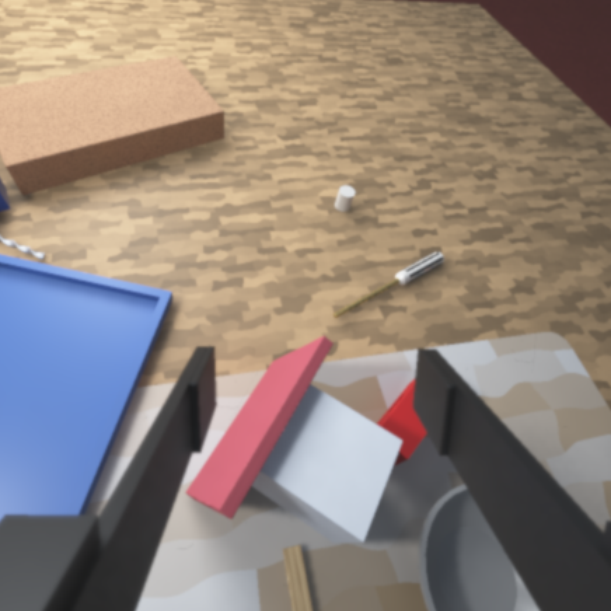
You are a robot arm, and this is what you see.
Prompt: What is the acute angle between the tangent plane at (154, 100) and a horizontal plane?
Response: 0°

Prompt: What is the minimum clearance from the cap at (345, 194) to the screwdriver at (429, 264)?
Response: 0.097m

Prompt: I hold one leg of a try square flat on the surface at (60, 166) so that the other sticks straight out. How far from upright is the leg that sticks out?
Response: 90°

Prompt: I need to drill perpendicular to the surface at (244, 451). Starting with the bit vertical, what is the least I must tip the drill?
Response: 70°

